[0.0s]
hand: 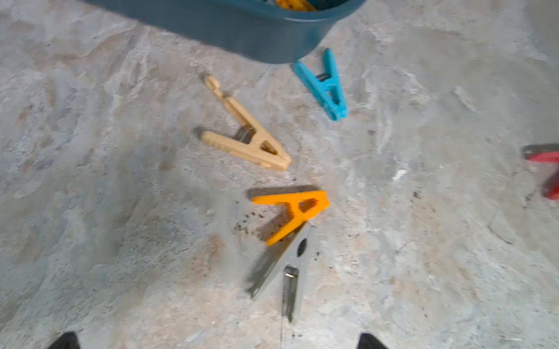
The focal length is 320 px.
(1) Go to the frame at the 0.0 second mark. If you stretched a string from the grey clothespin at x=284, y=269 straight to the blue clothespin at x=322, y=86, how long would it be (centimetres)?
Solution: 11.7 cm
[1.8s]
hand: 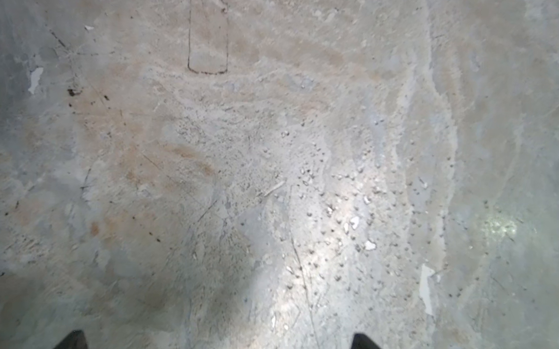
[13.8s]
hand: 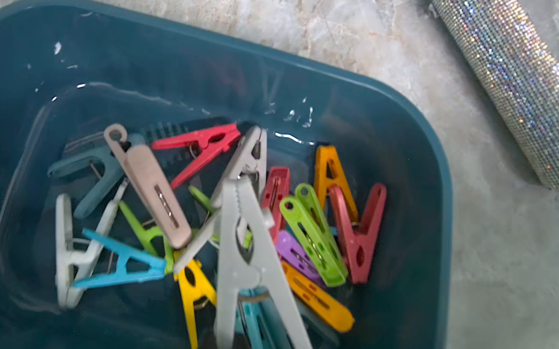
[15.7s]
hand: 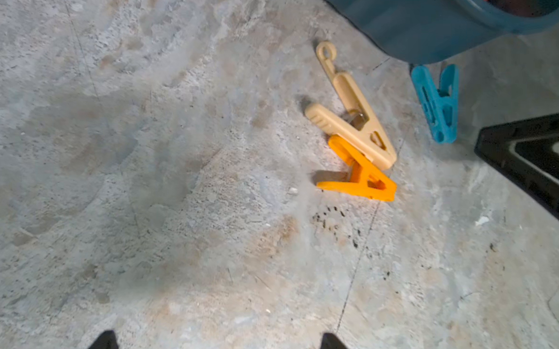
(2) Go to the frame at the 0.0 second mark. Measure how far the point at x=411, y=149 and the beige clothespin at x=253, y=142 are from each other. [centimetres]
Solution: 11.6 cm
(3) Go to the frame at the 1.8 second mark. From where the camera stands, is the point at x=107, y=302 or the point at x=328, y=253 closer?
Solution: the point at x=107, y=302
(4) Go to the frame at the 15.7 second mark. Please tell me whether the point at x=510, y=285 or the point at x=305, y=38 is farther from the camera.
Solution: the point at x=510, y=285
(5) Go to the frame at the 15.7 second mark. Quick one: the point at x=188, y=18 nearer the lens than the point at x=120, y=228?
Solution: no
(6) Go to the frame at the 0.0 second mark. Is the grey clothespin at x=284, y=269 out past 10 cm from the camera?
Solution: yes
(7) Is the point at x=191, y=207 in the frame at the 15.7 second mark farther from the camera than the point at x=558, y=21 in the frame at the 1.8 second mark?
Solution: no
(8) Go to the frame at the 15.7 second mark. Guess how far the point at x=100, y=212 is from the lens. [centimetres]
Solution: 14.2 cm
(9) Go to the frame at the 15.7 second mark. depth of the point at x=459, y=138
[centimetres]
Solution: 23.8 cm
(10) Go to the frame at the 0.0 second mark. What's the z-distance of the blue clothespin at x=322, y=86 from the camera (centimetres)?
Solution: 22.7 cm
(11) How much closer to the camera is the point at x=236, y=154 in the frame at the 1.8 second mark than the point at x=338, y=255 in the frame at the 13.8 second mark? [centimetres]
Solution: 5.0 cm
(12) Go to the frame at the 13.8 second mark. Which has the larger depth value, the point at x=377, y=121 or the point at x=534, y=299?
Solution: the point at x=534, y=299
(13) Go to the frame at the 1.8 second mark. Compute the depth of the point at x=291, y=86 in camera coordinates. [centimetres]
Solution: 15.5 cm
